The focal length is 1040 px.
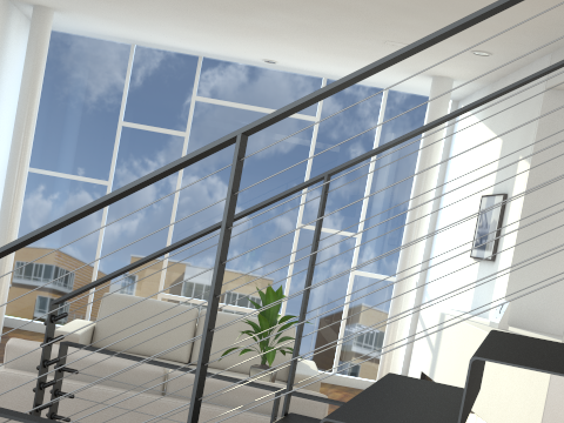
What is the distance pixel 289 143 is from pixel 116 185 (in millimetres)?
1429

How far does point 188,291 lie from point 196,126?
1.34 meters

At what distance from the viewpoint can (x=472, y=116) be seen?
7.80m

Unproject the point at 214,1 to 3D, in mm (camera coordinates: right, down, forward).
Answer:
(-400, -1226, 6191)

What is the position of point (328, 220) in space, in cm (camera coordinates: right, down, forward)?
(37, 7, 845)

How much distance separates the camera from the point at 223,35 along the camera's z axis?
7276mm

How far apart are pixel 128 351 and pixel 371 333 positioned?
8.49 ft

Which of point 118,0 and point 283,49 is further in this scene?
point 283,49

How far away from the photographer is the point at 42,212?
8.34 meters

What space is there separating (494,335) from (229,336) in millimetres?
4181

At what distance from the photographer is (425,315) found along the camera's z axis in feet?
21.5

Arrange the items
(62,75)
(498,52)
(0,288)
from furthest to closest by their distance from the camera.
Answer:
(62,75) → (0,288) → (498,52)

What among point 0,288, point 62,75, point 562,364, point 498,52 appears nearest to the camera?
point 562,364

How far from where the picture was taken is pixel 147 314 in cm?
660

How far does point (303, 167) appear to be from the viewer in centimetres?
844

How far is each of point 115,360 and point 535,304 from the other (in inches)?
114

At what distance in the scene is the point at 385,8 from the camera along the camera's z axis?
5.64 metres

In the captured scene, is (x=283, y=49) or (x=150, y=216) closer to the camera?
(x=283, y=49)

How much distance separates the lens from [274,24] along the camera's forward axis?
6562mm

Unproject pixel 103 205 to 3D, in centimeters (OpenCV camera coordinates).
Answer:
(-36, -1, 207)

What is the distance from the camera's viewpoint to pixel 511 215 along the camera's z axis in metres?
6.21

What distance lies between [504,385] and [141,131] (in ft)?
15.0

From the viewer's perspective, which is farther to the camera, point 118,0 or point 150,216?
point 150,216
